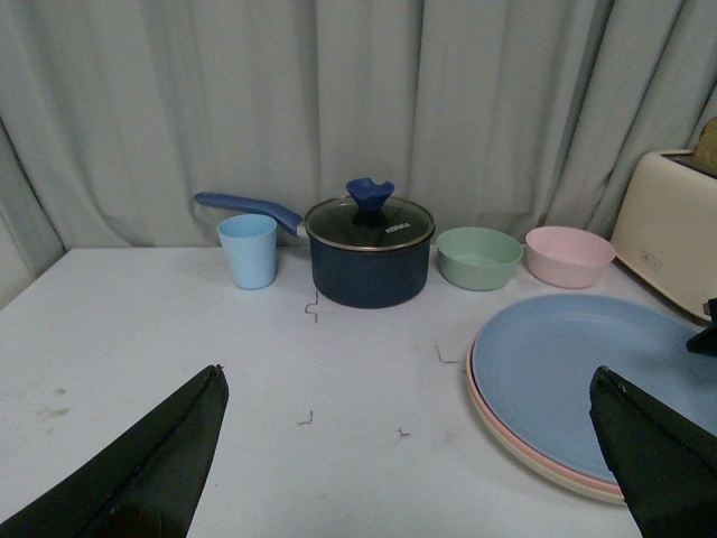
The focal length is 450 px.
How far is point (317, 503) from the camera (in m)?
0.344
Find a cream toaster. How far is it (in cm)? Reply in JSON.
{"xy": [672, 231], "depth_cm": 56.2}
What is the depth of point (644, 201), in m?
0.608
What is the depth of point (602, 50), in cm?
55.7
